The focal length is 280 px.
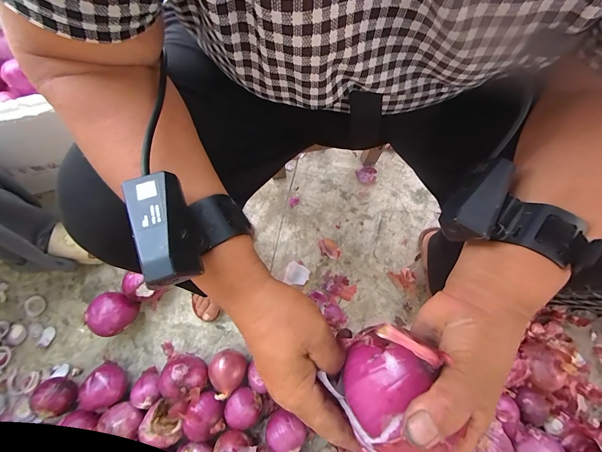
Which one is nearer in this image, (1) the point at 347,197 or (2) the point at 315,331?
(2) the point at 315,331

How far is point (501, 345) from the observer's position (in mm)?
177

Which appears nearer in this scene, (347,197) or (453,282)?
(453,282)

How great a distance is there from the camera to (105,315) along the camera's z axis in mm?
586

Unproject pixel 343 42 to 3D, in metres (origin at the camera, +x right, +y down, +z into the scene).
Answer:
(0.030, -0.127, 0.195)

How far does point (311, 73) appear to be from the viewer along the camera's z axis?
0.21 m

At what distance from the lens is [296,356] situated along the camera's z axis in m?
0.19

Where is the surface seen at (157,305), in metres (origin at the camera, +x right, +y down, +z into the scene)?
(-0.342, 0.192, 0.673)

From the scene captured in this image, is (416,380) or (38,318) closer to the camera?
(416,380)

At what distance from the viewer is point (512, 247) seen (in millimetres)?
203

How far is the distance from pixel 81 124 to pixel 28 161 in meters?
0.59

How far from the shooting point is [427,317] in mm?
227

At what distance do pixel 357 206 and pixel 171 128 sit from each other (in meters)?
0.59

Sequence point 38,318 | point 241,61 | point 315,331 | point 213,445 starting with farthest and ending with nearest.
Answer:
point 38,318, point 213,445, point 241,61, point 315,331

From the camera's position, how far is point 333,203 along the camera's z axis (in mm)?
749

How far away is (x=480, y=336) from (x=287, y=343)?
0.12 metres

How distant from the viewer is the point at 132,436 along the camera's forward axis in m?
0.55

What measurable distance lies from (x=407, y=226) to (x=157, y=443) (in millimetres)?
715

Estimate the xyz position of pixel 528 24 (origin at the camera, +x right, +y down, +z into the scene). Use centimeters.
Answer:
(14.7, -13.0, 18.0)

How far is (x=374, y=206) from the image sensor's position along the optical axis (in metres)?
0.75

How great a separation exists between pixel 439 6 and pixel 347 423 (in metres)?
0.28

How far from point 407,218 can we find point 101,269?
785mm

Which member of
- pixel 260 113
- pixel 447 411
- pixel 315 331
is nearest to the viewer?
pixel 447 411
